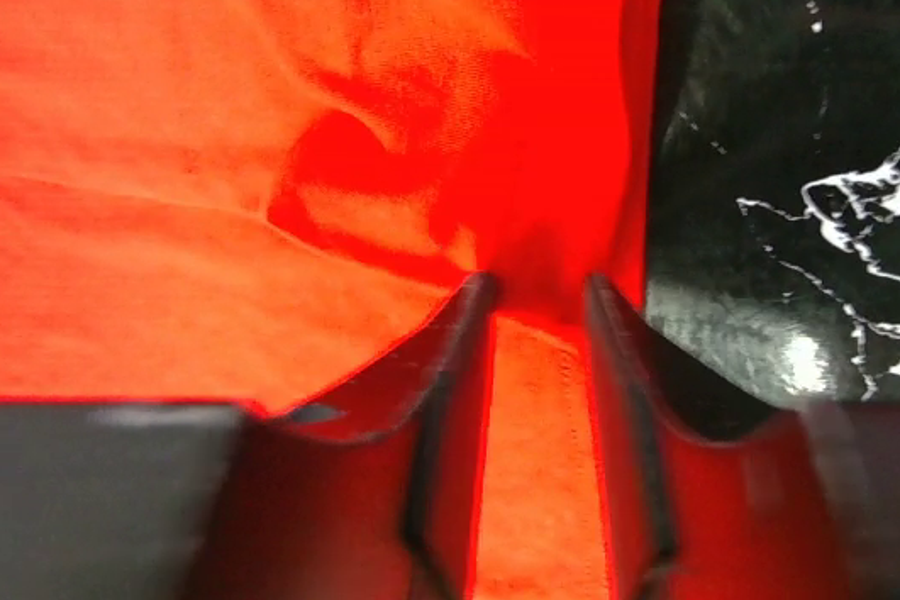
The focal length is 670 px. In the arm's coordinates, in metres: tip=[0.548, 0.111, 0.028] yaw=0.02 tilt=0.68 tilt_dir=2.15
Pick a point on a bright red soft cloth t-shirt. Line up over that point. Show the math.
Bright red soft cloth t-shirt: pixel (324, 34)
Spot straight below the gripper: (551, 273)
Gap right in the image: about -0.059 m
Gap up in the image: about 0.054 m
Image right, in the arm's axes = (cos(yaw), sin(yaw)) = (cos(0.02), sin(0.02)) = (1.000, 0.020)
Image up, in the arm's axes = (-sin(yaw), cos(yaw)) = (-0.020, 1.000)
Move = gap right * image right + gap up * image up = -0.059 * (1.000, 0.020) + 0.054 * (-0.020, 1.000) = (-0.060, 0.053) m
Goal = tip + move = (0.548, 0.111) + (-0.060, 0.053) = (0.488, 0.164) m
Distance to move = sqrt((-0.060)^2 + 0.053^2) = 0.080 m
Lined up to begin with (within 0.02 m)? 0.080 >= 0.02, so no
